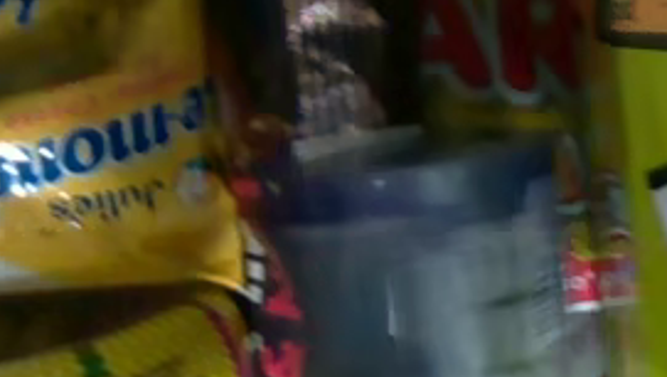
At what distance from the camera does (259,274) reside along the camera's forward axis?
0.112m

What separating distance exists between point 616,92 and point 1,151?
3.07 inches

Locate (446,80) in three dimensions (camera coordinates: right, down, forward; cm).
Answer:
(1.8, -1.7, 12.8)

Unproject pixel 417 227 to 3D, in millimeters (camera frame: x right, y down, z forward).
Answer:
(10, 5, 96)

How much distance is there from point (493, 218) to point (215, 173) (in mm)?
40

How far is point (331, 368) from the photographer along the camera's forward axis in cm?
10.4

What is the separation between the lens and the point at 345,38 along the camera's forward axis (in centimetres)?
10.7

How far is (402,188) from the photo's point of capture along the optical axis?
0.315 feet

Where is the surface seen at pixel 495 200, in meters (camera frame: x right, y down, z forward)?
(0.020, 0.001, 0.097)

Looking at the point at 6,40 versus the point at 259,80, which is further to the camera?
the point at 6,40

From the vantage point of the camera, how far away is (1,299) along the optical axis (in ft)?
0.386

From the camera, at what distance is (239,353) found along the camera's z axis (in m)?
0.116

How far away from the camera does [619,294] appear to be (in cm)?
9.9

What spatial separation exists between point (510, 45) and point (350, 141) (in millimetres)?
37

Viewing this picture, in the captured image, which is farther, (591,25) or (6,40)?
(6,40)

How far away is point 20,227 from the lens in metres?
0.115

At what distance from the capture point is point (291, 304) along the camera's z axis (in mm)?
107

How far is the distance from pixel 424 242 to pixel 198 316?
36mm

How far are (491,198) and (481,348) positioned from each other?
0.75 inches
